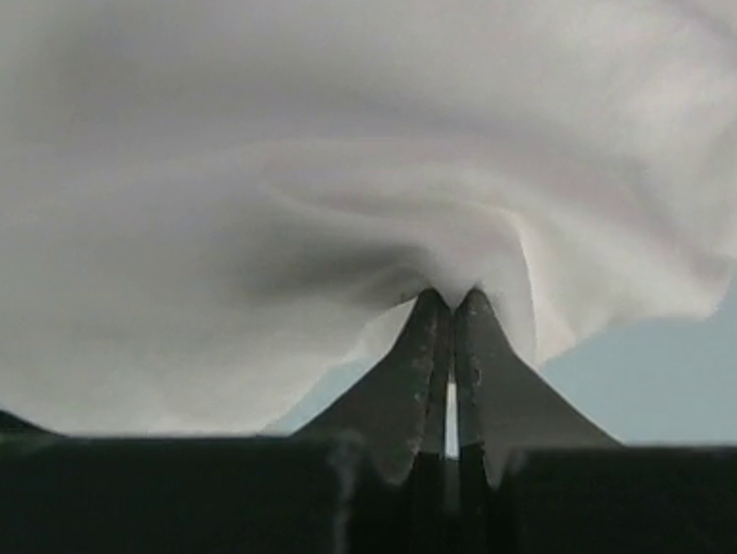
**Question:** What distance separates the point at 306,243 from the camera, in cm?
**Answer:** 17.9 centimetres.

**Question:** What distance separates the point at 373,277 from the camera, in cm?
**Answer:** 18.0 centimetres.

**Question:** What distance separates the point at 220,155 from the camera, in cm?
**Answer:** 18.0 centimetres.

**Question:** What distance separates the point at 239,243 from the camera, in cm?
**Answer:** 18.0 centimetres.

